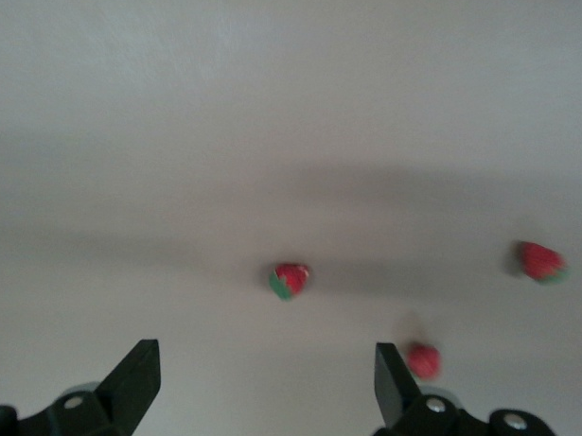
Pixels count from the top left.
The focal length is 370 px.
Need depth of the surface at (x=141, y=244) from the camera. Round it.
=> I'd say 34 cm.
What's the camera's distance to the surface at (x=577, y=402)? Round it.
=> Its depth is about 40 cm.
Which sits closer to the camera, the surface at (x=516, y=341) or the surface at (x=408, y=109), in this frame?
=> The surface at (x=408, y=109) is closest.
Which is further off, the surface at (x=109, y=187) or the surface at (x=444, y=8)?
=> It would be the surface at (x=109, y=187).
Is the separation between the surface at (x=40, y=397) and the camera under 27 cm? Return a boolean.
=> False
